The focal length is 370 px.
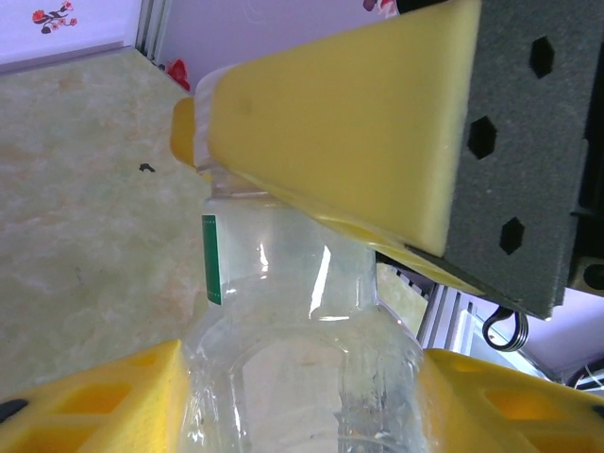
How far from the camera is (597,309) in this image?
59.9cm

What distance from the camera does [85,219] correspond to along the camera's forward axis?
1.473 ft

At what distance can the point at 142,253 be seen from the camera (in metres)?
0.46

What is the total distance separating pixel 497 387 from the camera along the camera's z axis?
0.07 meters

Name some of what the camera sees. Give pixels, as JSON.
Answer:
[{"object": "clear bottle", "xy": [302, 321]}]

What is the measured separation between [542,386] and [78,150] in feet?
1.87

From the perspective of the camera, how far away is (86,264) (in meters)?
0.42

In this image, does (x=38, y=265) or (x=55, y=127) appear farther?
(x=55, y=127)

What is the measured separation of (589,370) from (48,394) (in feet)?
2.66

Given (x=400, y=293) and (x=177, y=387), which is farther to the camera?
(x=400, y=293)

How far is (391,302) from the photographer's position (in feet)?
2.02

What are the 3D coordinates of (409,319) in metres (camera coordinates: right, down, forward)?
(0.178, 0.155, 0.614)

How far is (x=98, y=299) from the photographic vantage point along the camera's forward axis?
1.326 feet

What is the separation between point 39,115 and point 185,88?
31.4 centimetres

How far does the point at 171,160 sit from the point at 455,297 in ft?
1.85

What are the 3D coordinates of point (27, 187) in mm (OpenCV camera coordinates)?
(-327, -46, 437)

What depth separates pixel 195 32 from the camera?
681 mm

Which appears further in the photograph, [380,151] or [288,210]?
[288,210]
